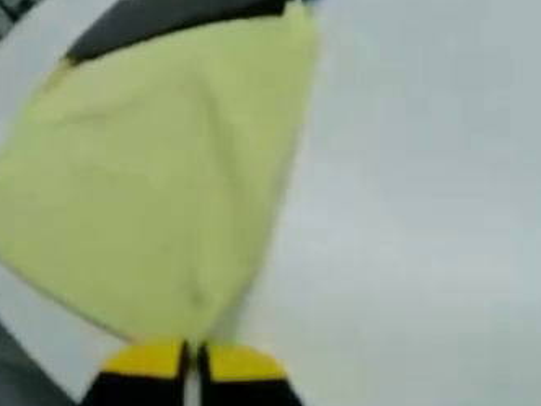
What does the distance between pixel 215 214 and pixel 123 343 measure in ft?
0.243

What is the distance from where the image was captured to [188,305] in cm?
13.1

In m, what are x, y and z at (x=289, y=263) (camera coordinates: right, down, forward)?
(0.008, 0.024, 0.137)

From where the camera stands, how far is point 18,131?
12.95 inches

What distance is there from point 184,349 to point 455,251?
0.104m

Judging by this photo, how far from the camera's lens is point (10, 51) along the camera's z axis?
0.780 metres

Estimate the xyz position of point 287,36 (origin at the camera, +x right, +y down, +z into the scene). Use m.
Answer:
(0.017, -0.114, 0.219)

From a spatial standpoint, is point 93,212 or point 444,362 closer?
point 444,362

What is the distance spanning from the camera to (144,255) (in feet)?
0.516

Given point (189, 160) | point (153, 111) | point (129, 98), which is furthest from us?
point (129, 98)

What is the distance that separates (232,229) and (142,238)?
0.166 feet

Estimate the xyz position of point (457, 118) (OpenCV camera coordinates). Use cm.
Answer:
(9.1, -3.7, 14.2)

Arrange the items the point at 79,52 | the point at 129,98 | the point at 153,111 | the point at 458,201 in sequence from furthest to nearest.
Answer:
the point at 79,52
the point at 129,98
the point at 153,111
the point at 458,201

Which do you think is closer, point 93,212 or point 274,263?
point 274,263

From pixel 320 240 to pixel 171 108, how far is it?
0.464 ft

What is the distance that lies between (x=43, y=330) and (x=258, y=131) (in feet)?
0.550

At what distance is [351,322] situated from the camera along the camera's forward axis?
11.6cm

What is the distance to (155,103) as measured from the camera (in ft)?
0.750

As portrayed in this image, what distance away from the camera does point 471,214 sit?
0.119 metres

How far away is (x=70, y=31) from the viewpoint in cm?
49.4

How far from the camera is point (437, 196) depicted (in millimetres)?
129

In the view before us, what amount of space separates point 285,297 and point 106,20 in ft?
1.504

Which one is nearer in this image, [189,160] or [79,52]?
[189,160]
